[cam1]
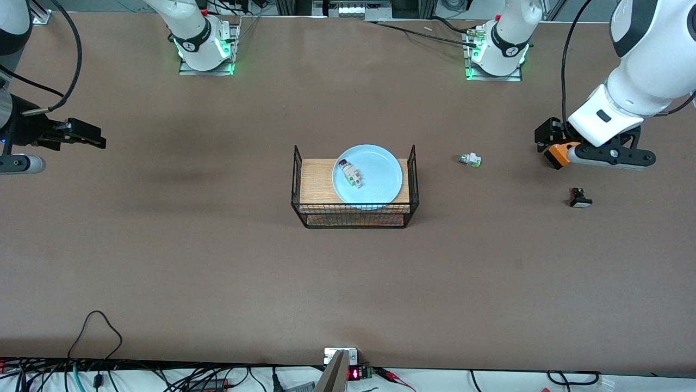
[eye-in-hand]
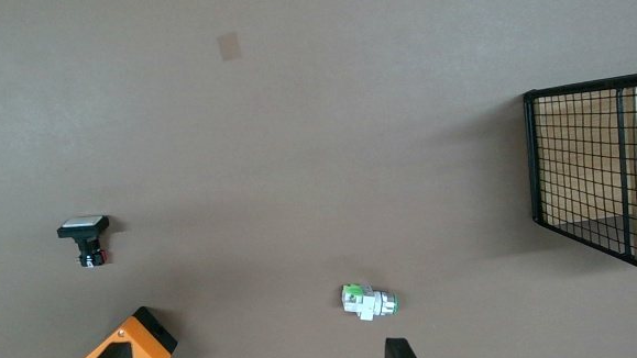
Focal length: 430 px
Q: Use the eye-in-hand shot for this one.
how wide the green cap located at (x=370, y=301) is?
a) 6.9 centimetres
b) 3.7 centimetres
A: b
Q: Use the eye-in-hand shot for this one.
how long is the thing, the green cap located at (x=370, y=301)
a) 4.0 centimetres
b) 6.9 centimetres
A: b
